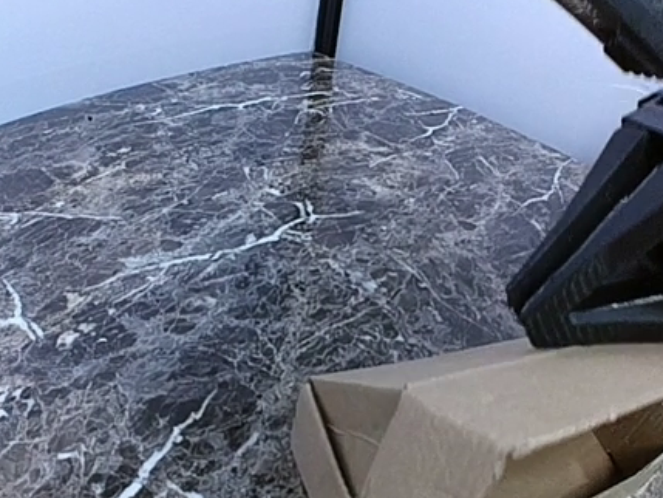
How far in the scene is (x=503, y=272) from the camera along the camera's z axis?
401 mm

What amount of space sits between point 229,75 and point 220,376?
53.5 centimetres

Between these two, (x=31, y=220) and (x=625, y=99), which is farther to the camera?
(x=625, y=99)

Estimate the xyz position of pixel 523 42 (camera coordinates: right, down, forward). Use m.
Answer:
(0.278, -0.301, 0.699)

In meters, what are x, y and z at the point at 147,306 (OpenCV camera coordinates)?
(-0.116, 0.036, 0.319)

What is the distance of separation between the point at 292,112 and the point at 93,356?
1.348 ft

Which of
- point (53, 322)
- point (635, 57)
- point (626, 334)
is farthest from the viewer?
point (53, 322)

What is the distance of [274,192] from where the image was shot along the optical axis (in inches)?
17.81

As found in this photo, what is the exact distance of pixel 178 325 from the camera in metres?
0.309

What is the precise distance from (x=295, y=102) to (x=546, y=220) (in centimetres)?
33.2

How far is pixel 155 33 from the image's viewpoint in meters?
0.664

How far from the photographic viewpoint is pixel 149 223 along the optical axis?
1.288ft

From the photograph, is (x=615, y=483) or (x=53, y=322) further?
(x=53, y=322)

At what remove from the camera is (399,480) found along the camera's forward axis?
14.0 centimetres

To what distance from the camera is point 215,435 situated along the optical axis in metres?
0.251

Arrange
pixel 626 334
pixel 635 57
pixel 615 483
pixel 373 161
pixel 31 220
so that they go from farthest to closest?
pixel 373 161, pixel 31 220, pixel 615 483, pixel 626 334, pixel 635 57

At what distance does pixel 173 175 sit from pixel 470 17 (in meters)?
0.535

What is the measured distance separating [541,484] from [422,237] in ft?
0.741

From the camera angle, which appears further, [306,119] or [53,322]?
[306,119]

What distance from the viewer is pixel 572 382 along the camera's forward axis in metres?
0.133

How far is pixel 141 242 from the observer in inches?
14.63

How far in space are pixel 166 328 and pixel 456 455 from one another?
0.229 metres

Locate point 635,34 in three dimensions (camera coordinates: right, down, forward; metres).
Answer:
(0.084, -0.060, 0.122)
